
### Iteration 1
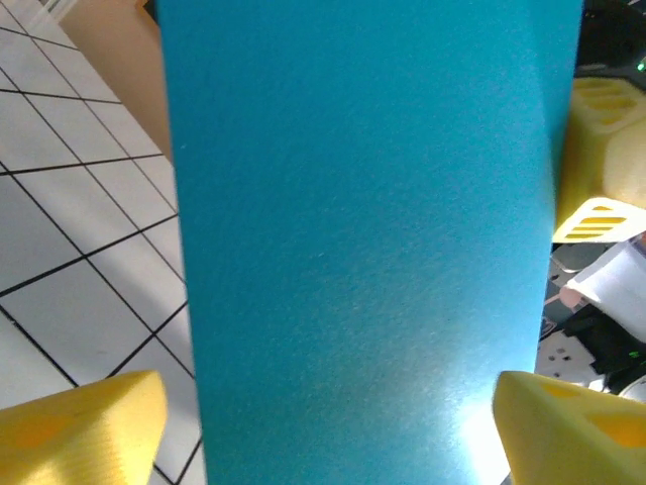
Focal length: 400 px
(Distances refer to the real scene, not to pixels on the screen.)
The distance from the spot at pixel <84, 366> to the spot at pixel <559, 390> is 33.9 centimeters.

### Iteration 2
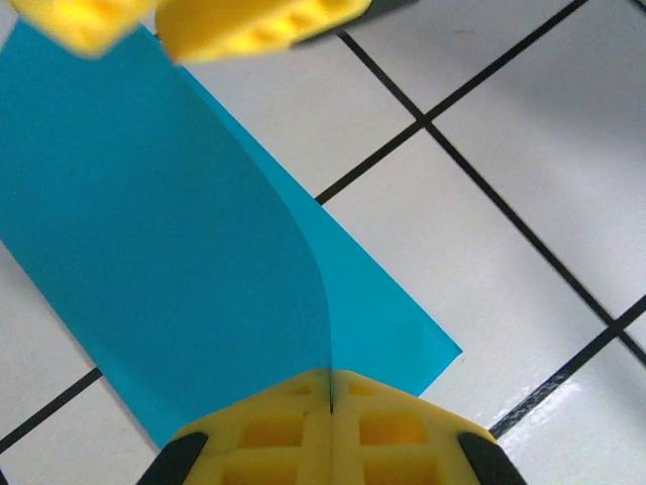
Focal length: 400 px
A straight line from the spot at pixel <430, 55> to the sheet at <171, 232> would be 12.4 centimeters long.

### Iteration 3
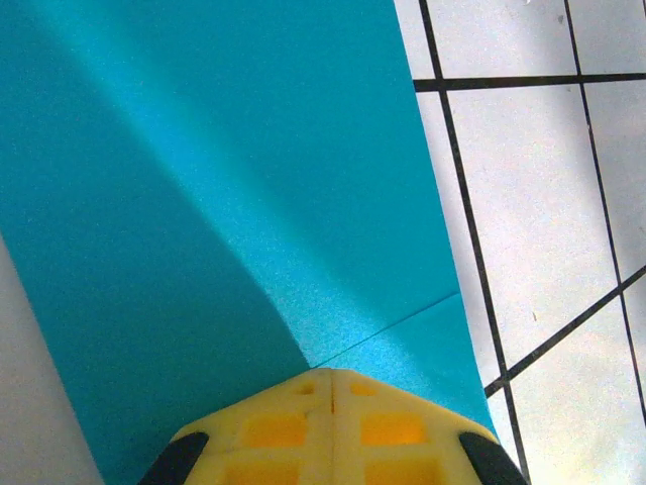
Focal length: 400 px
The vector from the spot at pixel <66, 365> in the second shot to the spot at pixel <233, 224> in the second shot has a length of 7.9 centimeters.
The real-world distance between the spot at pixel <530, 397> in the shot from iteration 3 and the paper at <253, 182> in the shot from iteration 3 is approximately 12.6 centimeters.

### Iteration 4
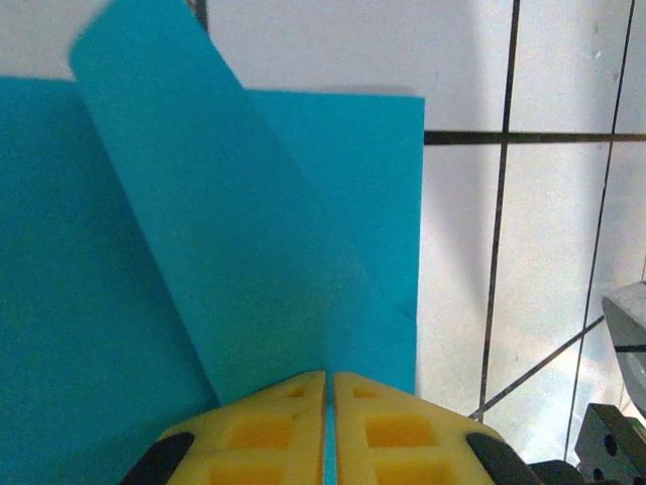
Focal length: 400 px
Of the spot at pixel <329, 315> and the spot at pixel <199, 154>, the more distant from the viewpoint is the spot at pixel <329, 315>.
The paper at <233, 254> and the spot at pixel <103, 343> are 2.5 centimeters apart.
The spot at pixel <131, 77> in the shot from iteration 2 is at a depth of 16.5 centimeters.
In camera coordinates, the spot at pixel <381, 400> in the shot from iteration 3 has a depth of 7.5 centimeters.
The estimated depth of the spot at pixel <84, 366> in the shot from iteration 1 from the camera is 31.4 centimeters.
